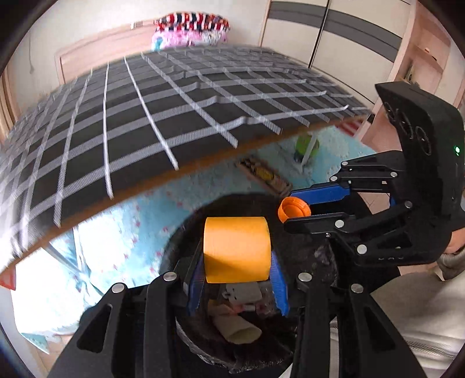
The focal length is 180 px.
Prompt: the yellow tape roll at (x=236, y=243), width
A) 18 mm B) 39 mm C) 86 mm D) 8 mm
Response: B

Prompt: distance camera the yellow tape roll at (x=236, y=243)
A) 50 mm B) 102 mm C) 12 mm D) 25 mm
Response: B

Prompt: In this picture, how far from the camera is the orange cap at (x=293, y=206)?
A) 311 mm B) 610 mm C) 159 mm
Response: C

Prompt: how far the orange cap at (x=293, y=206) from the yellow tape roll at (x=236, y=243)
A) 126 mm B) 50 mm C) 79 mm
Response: C

